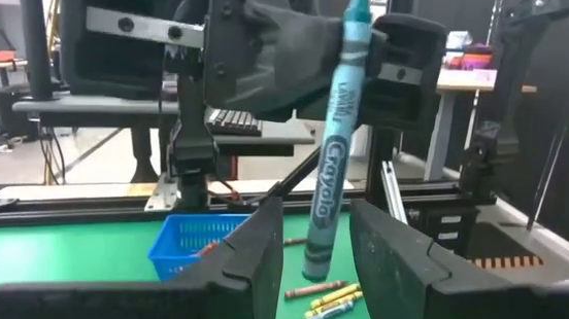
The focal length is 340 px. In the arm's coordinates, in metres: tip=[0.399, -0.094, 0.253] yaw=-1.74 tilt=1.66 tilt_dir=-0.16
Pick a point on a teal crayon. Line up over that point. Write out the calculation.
Teal crayon: pixel (328, 163)
Going straight down, the gripper lands at: (318, 213)
Error right in the image ~ 0.001 m
Error up in the image ~ -0.007 m, after correcting for the viewing angle (in raw pixels, the point is above the landing spot)
Image right, in the arm's axes = (cos(yaw), sin(yaw)) = (cos(-1.74), sin(-1.74)) = (-0.168, -0.986)
Image up, in the arm's axes = (-sin(yaw), cos(yaw)) = (0.986, -0.168)
Move = error right * image right + error up * image up = 0.001 * (-0.168, -0.986) + (-0.007) * (0.986, -0.168) = (-0.007, 0.000) m
Target = tip + move = (0.399, -0.094) + (-0.007, 0.000) = (0.392, -0.094) m
Length of the move = sqrt((-0.007)**2 + 0.000**2) = 0.007 m
Already lined up (within 0.02 m)? 0.007 < 0.02, so yes
